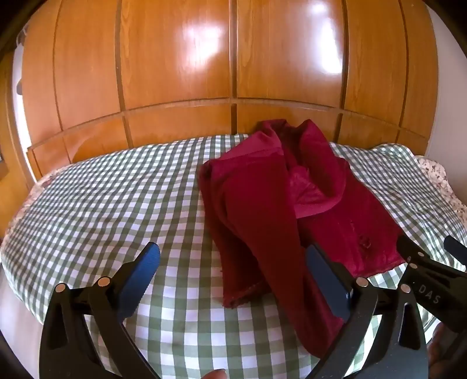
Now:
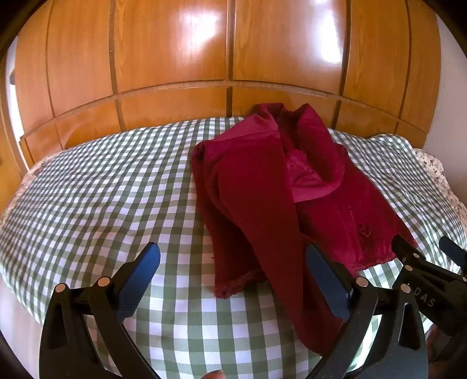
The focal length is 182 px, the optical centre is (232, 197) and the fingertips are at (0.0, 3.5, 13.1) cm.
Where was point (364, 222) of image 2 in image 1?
[364, 234]
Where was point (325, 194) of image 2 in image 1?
[326, 209]
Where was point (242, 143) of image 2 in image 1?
[247, 161]
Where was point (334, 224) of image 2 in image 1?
[335, 237]
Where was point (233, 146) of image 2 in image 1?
[238, 164]
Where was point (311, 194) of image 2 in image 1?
[313, 209]
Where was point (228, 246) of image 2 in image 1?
[235, 261]
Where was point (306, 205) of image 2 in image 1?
[308, 220]
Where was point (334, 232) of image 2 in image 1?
[334, 245]
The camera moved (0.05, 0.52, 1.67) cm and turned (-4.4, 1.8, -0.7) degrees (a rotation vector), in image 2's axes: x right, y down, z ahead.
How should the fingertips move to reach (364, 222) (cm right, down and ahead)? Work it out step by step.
Match in image 1: (364, 234)
Lens distortion: too large to triangulate
Depth ≈ 23.5 cm
Right of the camera ≈ 21.3 cm
Down from the camera ≈ 4.1 cm
Offset = (right, down, depth) - fingertips = (21.3, 4.1, 23.5) - (0.0, 3.5, 13.1) = (21.3, 0.6, 10.4) cm
Between the fingers? no
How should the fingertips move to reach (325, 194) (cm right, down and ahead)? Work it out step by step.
Match in image 1: (326, 209)
Lens distortion: too large to triangulate
Depth ≈ 25.8 cm
Right of the camera ≈ 14.4 cm
Down from the camera ≈ -0.4 cm
Offset = (right, down, depth) - fingertips = (14.4, -0.4, 25.8) - (0.0, 3.5, 13.1) = (14.4, -3.9, 12.7) cm
Between the fingers? no
